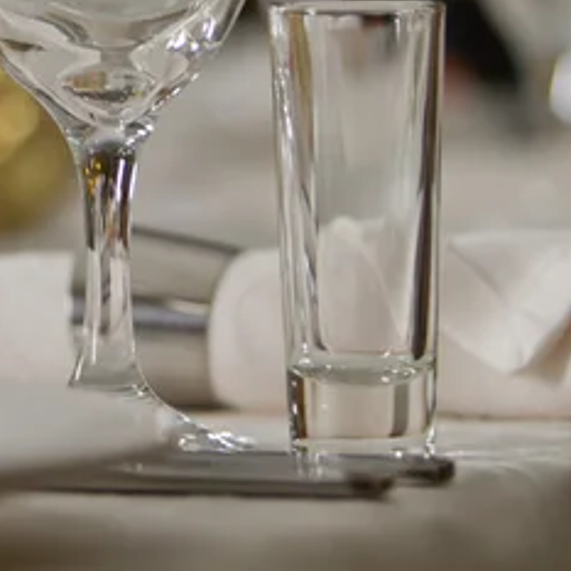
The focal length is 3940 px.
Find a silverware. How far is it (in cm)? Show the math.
Position in the image: (268, 474)
Edge pixels: (52, 484), (454, 474)
Size in pixels = sqrt((454 - 52)^2 + (484 - 474)^2) = 402 px
True size ≈ 8.5 cm
Distance from the camera = focal length * true size / size in pixels = 3940 * 8.5 / 402 = 83.3 cm
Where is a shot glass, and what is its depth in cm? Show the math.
Position in the image: (359, 219)
Edge pixels: (359, 3), (359, 449)
Size in pixels = 449 - 3 = 446 px
True size ≈ 9.9 cm
Distance from the camera = focal length * true size / size in pixels = 3940 * 9.9 / 446 = 87.5 cm
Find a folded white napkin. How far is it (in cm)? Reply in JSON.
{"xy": [15, 317], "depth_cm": 98.8}
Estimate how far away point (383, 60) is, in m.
0.871
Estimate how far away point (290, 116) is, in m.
0.878
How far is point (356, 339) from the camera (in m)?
0.875
